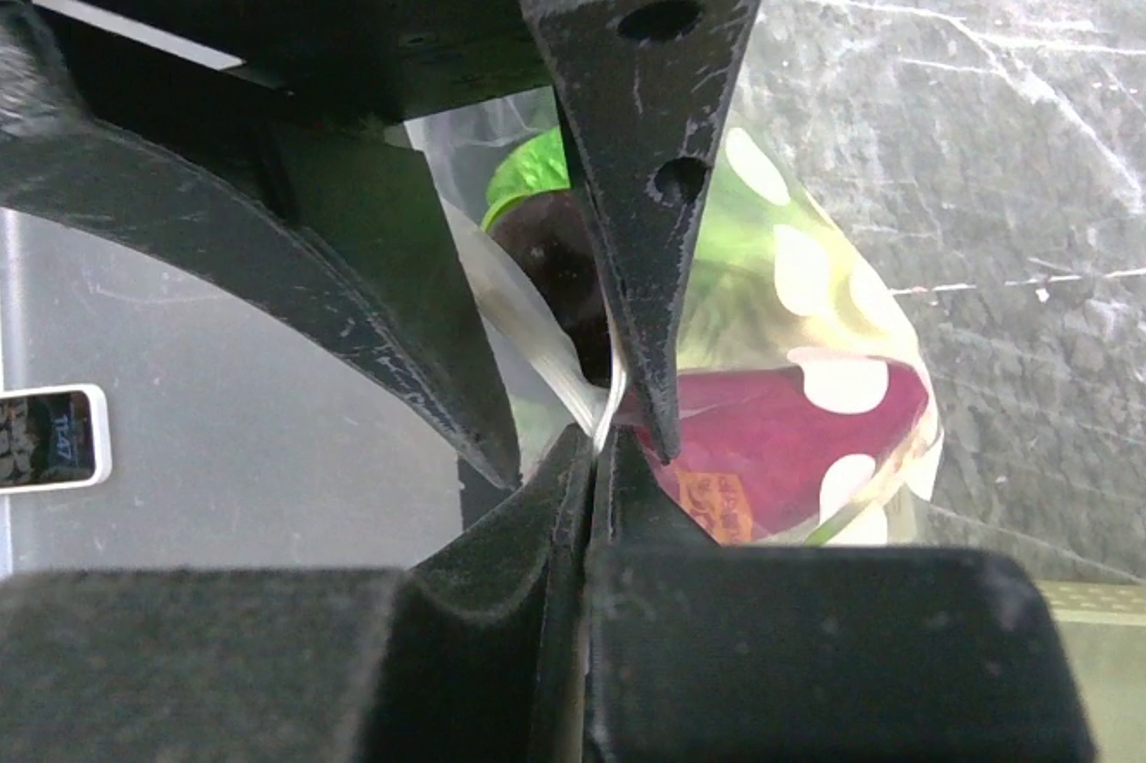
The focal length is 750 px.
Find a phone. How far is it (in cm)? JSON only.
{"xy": [23, 439], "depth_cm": 57.1}
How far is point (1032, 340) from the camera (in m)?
0.44
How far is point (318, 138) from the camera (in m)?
0.11
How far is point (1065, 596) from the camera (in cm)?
39.6
